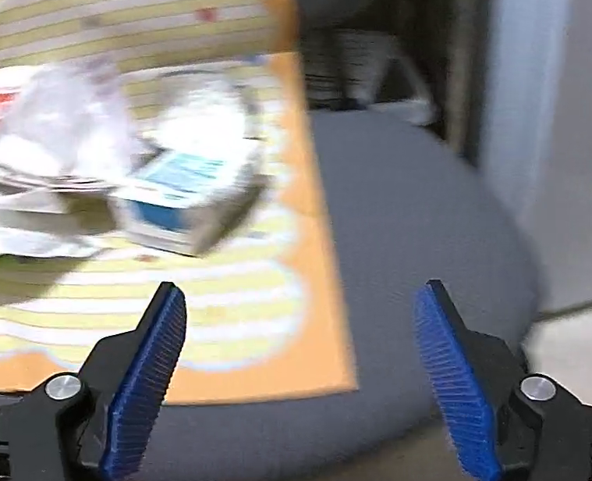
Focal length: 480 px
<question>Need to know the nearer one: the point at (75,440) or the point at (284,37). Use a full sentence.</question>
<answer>For the point at (75,440) versus the point at (284,37), closer to the camera is the point at (75,440).</answer>
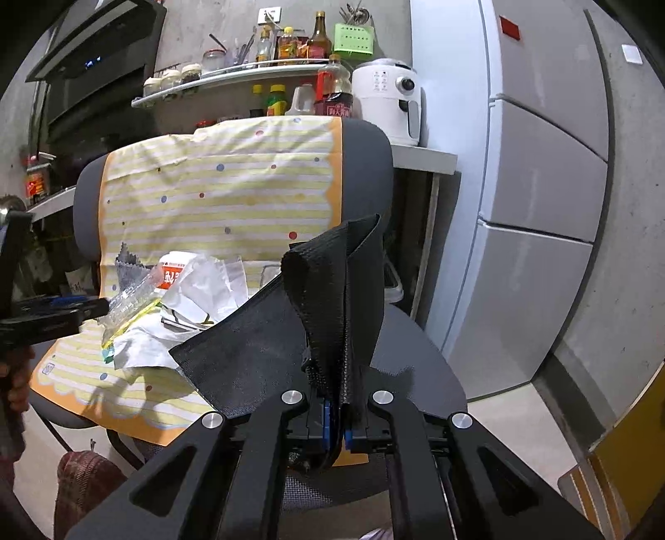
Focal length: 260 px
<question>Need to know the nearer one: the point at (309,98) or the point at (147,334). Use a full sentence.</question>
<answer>For the point at (309,98) versus the point at (147,334), closer to the camera is the point at (147,334).</answer>
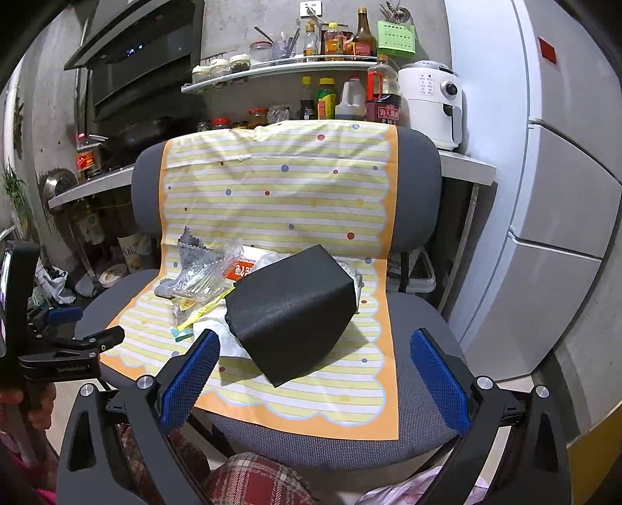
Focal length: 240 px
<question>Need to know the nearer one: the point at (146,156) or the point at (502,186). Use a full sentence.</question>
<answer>For the point at (146,156) versus the point at (502,186), closer to the camera is the point at (502,186).</answer>
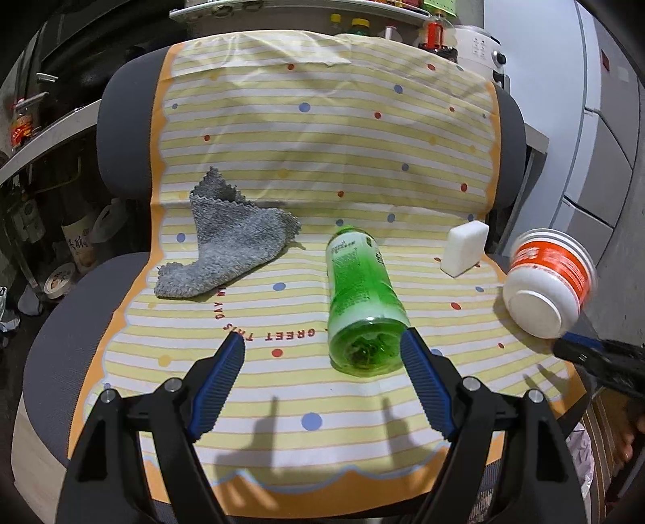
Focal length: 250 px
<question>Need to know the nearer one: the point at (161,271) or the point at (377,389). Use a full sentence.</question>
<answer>For the point at (161,271) versus the point at (377,389), closer to the camera is the point at (377,389).</answer>
